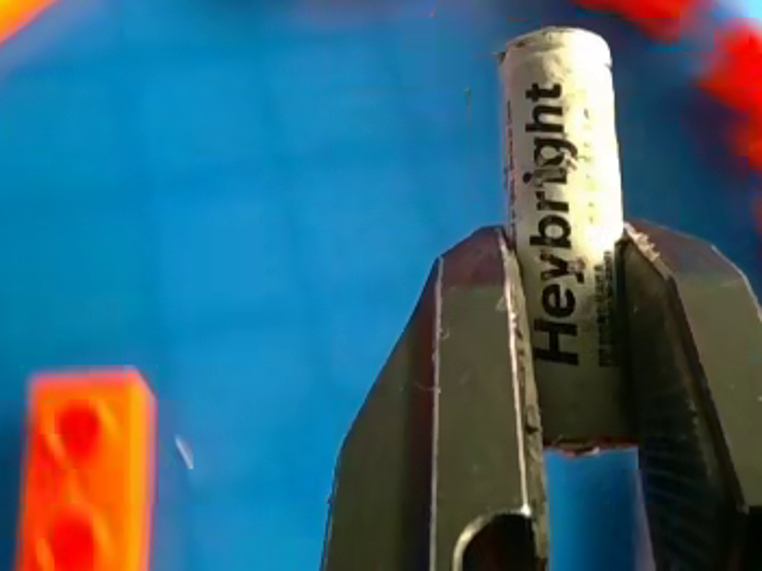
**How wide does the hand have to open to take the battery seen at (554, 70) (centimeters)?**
1.2 cm

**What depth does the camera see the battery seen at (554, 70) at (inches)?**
4.0 in

